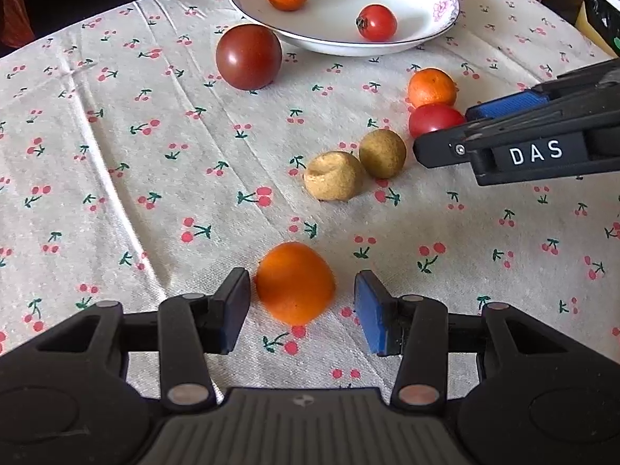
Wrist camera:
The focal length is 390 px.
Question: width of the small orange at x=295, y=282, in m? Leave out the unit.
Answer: 0.030

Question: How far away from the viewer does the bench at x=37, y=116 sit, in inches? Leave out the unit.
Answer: 9.1

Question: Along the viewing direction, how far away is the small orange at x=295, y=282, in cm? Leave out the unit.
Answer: 14.6

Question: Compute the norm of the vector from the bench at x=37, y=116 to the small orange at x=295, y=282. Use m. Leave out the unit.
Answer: 0.222

